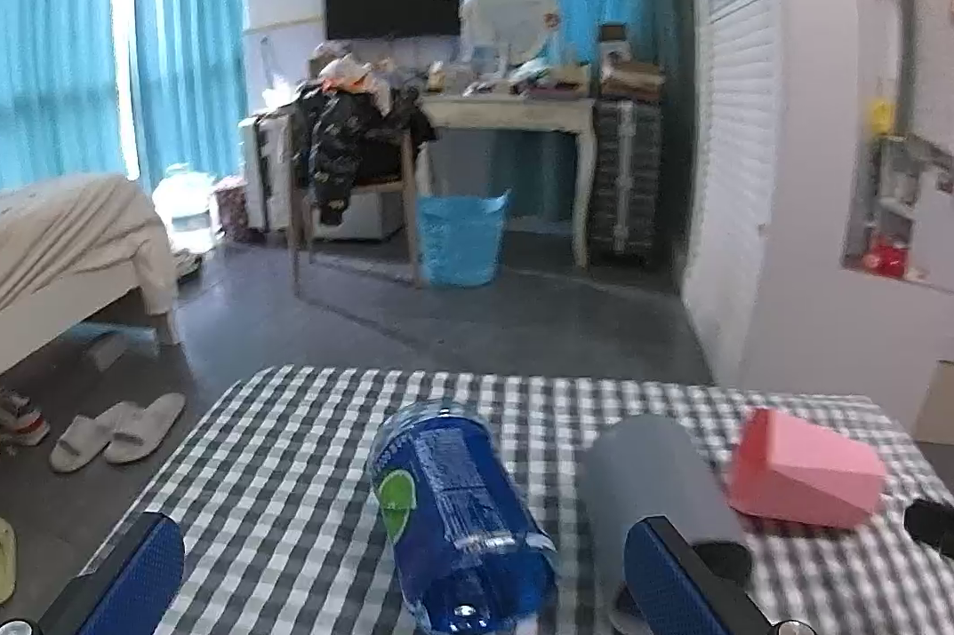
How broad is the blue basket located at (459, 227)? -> 30 centimeters.
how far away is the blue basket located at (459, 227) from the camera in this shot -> 192 centimeters.
